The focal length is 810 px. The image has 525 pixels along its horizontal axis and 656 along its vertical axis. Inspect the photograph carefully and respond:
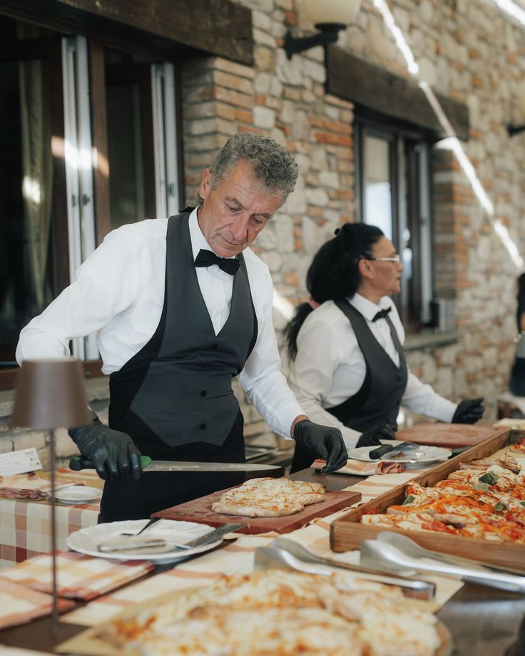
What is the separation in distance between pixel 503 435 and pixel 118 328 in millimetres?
1367

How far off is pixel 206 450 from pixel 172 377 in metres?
0.25

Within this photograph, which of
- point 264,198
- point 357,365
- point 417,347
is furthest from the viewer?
point 417,347

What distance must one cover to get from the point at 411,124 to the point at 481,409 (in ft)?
12.2

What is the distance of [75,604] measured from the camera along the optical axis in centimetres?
128

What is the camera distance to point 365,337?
3.23 m

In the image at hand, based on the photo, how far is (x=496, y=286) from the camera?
315 inches

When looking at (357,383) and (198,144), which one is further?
(198,144)

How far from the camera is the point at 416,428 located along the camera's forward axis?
3025 millimetres

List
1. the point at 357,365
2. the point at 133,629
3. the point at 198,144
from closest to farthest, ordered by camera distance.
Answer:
the point at 133,629, the point at 357,365, the point at 198,144

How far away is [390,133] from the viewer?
652 cm

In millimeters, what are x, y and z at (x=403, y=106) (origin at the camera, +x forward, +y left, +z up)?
(6145, -1065, 1674)

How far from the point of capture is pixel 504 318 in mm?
8266

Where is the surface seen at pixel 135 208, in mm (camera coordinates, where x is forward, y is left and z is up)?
(4969, 778, 730)

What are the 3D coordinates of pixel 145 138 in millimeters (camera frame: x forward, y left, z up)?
(4195, 606, 977)

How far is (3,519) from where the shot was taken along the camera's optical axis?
2502mm

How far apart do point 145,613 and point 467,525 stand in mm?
719

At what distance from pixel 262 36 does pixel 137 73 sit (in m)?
0.80

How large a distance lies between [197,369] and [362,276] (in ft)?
4.25

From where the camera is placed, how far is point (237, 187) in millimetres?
2166

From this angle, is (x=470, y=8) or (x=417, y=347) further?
(x=470, y=8)

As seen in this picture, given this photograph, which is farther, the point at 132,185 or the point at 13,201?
the point at 13,201

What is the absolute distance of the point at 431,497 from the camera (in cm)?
181
